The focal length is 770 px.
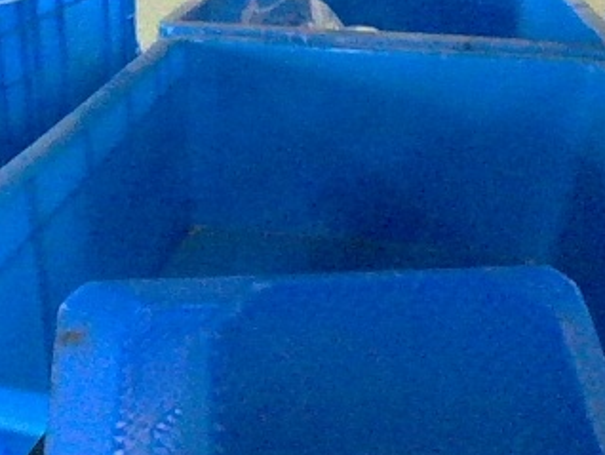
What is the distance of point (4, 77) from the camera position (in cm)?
67.7

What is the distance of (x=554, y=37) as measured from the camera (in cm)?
72.9

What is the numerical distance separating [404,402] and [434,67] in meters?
0.510

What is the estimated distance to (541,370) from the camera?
0.220 feet

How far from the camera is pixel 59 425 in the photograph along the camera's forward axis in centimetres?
6.7

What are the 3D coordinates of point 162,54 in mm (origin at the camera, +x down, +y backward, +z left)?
(-119, -525, 96)

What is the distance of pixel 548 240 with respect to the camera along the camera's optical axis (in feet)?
1.887

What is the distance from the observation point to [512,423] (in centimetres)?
6.5

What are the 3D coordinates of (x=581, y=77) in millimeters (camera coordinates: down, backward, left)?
(-101, -536, -185)

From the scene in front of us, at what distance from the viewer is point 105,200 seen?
0.429 m

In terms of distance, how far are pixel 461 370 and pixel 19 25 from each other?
28.07 inches

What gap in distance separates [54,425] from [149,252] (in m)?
0.464

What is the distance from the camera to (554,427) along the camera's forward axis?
2.54 inches

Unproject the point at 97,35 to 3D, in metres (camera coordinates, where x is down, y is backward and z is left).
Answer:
(-0.225, -0.886, 0.239)

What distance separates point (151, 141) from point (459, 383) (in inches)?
18.06

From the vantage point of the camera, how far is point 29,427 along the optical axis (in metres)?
0.187
